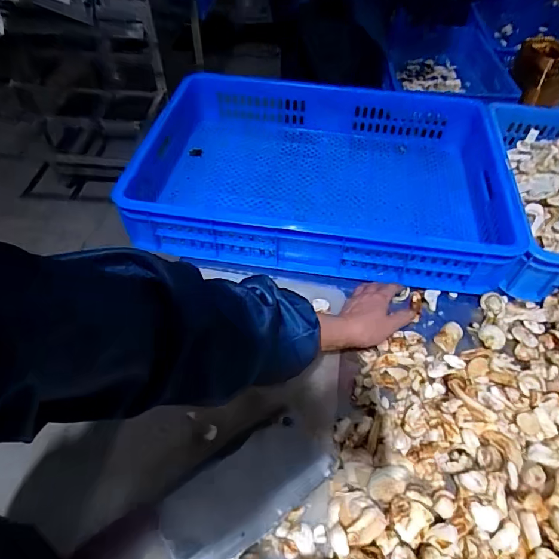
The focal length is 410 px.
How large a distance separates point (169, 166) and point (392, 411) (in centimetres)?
55.0

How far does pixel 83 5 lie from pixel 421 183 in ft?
4.057

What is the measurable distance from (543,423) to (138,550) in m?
0.463

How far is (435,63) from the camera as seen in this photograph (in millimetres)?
1588

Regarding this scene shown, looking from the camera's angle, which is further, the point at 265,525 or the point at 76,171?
the point at 76,171

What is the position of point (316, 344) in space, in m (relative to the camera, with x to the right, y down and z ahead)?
(0.037, 0.067, 0.420)

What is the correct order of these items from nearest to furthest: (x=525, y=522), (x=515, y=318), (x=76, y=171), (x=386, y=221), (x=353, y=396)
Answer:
1. (x=525, y=522)
2. (x=353, y=396)
3. (x=515, y=318)
4. (x=386, y=221)
5. (x=76, y=171)

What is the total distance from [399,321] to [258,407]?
20.9cm

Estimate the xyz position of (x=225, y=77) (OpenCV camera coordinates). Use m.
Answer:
(-0.107, -0.400, 0.819)

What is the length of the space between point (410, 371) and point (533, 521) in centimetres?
19.7

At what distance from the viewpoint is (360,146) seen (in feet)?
2.823

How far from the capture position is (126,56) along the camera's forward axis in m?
1.554

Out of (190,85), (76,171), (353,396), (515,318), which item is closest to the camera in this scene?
(353,396)

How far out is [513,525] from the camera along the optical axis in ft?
1.359

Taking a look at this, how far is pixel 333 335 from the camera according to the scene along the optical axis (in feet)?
1.562

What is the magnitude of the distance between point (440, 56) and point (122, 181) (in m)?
1.479

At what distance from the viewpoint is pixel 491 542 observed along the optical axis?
414 millimetres

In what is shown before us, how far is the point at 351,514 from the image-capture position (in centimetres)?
44.0

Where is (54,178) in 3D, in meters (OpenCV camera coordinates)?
(-0.993, -0.443, 1.816)

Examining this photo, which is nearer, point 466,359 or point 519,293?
point 466,359

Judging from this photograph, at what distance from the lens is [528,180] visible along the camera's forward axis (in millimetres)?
715

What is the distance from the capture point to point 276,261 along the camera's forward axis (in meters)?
0.650

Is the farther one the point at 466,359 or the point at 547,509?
the point at 466,359
